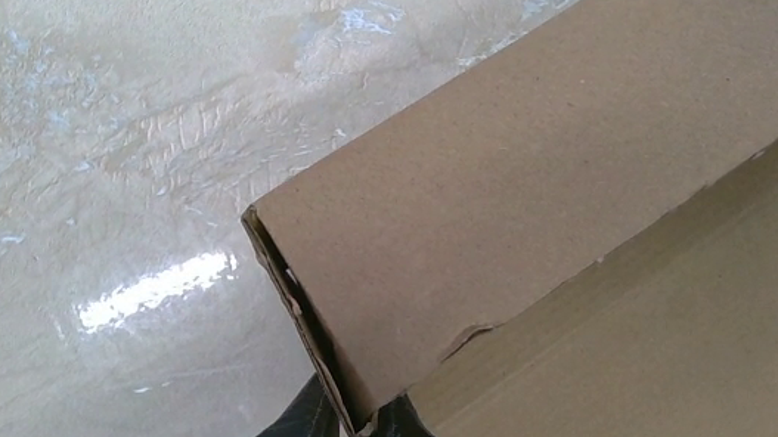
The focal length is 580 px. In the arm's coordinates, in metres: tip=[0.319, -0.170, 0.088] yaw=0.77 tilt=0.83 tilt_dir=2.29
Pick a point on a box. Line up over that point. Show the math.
Box: at (586, 250)
Going straight down, the gripper lands at: (357, 352)
Offset right in the image: about 0.044 m
Offset up in the image: about 0.034 m
Image right, in the arm's axes = (cos(yaw), sin(yaw)) = (cos(0.77), sin(0.77)) = (0.718, 0.696)
Image up, in the arm's axes = (-sin(yaw), cos(yaw)) = (-0.696, 0.718)
Move = offset right * image right + offset up * image up = 0.044 * (0.718, 0.696) + 0.034 * (-0.696, 0.718) = (0.008, 0.055) m
Target = tip + move = (0.319, -0.170) + (0.008, 0.055) = (0.327, -0.115) m
Length of the move = sqrt(0.008^2 + 0.055^2) = 0.056 m
Already lined up (within 0.02 m)? 0.056 >= 0.02, so no
